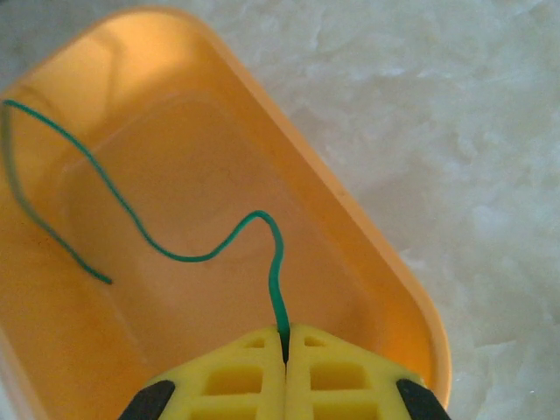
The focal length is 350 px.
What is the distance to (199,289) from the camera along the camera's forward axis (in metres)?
0.208

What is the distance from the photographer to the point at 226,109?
218 mm

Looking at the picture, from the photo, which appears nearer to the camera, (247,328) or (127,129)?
(247,328)

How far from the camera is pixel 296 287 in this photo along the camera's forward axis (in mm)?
202

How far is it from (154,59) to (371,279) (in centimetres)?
17.3

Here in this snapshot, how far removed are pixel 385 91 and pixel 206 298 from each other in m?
0.170

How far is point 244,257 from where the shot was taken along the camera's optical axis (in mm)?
208

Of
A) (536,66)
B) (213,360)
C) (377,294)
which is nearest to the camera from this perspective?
(213,360)

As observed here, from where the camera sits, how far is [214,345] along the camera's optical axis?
20.2cm

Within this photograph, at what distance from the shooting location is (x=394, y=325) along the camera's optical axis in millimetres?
178

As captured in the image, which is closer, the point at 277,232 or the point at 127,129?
the point at 277,232

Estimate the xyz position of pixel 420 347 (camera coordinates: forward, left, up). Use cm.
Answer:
(14.1, -5.8, -5.5)

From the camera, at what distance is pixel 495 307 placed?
0.625ft

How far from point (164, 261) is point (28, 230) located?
8.0 cm

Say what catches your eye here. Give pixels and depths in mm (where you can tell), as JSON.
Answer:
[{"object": "orange tray", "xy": [385, 254], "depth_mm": 137}, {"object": "thin green cable", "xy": [191, 259]}]

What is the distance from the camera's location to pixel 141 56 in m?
0.192

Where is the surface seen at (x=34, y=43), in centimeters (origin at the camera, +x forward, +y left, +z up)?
(25.6, 18.4, 12.8)

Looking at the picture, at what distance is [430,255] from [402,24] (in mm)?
150
